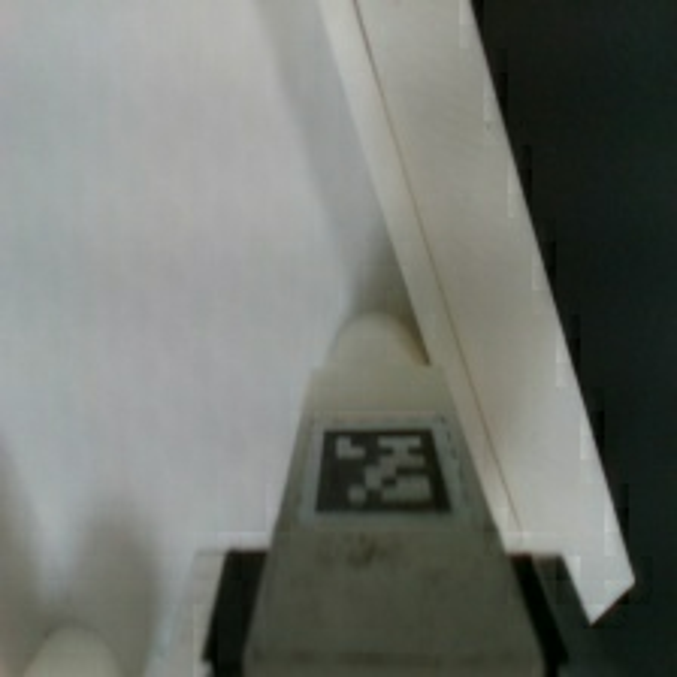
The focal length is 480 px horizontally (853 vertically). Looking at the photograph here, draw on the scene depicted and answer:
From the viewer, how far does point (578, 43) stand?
0.412 ft

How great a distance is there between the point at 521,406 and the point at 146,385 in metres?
0.106

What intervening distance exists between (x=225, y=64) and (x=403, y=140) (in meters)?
0.055

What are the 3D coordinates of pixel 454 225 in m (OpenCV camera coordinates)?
(0.025, -0.014, 0.107)

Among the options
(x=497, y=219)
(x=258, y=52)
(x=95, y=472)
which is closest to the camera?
(x=497, y=219)

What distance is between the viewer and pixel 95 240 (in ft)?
0.458

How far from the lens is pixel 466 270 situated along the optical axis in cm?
10.8

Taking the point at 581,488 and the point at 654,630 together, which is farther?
the point at 654,630

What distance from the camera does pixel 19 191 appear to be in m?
0.139

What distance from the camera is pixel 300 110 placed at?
0.131 m

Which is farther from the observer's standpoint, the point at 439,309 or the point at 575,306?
the point at 575,306

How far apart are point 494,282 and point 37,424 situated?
0.137 metres

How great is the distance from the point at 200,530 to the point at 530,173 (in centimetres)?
11.4

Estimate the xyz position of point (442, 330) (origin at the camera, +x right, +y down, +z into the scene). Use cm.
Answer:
(2.3, 0.0, 11.0)

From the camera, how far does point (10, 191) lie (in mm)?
139

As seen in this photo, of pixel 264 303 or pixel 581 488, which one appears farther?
pixel 264 303

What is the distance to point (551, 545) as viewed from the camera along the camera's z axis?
116 mm

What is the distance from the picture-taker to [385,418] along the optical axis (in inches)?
3.37

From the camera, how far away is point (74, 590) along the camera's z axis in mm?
156

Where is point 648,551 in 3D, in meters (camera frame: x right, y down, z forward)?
(0.091, 0.037, 0.142)

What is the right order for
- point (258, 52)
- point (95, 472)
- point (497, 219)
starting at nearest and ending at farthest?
point (497, 219) < point (258, 52) < point (95, 472)

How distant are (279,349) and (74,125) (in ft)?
0.222
